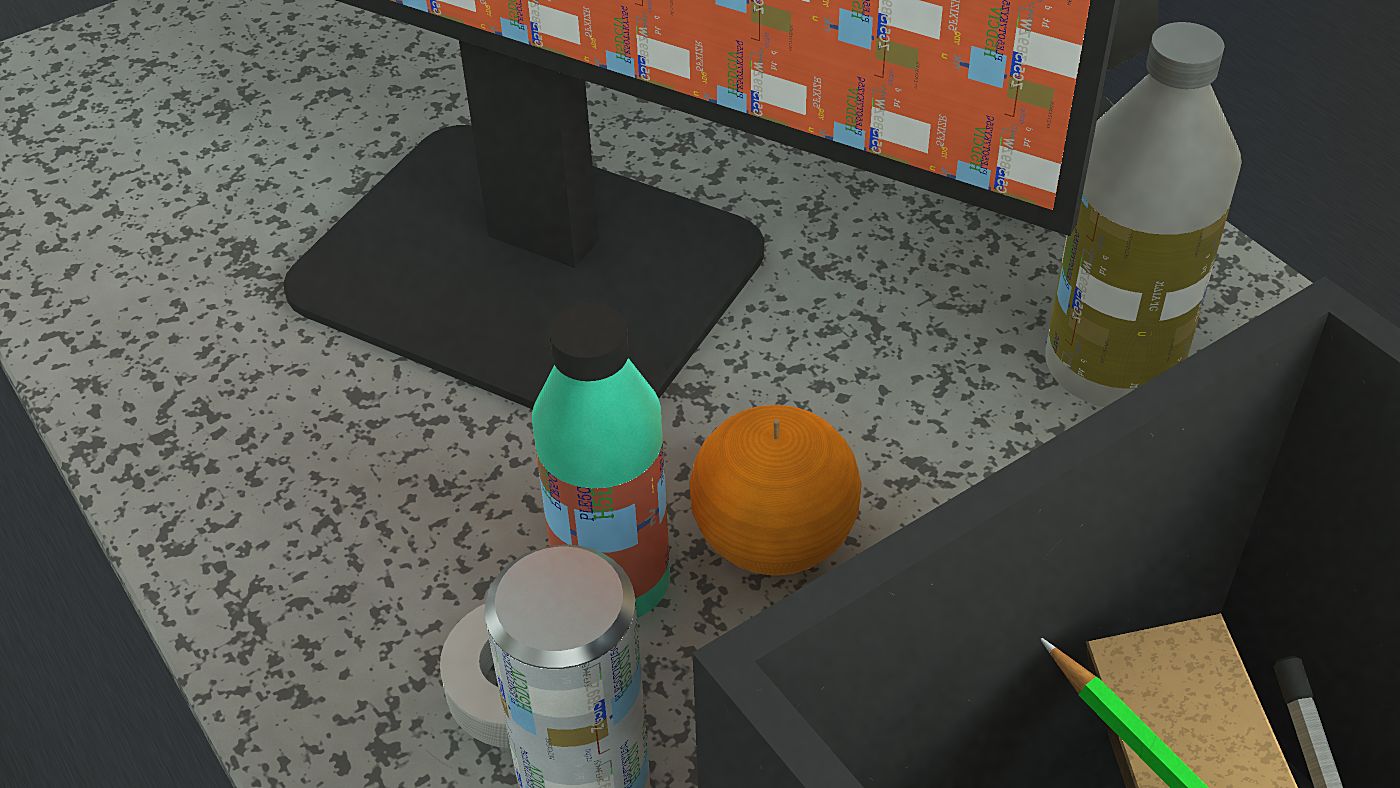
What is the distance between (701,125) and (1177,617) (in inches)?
17.80

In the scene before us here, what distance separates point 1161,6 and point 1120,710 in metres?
2.073

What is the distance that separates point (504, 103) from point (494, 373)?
13.4 centimetres

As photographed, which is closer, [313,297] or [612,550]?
[612,550]

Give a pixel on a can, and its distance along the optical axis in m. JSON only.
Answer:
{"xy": [569, 669], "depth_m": 0.566}

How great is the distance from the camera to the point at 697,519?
730mm

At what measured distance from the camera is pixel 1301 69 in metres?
2.284

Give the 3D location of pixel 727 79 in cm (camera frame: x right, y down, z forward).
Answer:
(1.2, -13.7, 72.1)

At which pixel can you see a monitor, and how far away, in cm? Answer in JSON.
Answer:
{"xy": [653, 249], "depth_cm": 88.7}

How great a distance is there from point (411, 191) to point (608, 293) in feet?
0.465

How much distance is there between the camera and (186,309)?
2.879 ft

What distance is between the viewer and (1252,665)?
2.196 ft

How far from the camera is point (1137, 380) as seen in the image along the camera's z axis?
80.0 cm

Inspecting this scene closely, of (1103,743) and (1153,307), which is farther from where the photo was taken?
(1153,307)

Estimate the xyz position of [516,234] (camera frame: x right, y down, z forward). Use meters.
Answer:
(-0.098, -0.085, 0.884)

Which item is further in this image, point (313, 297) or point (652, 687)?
point (313, 297)

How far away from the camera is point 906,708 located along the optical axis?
21.31 inches

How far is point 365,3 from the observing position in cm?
80.5

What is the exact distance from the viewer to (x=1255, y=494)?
2.006ft
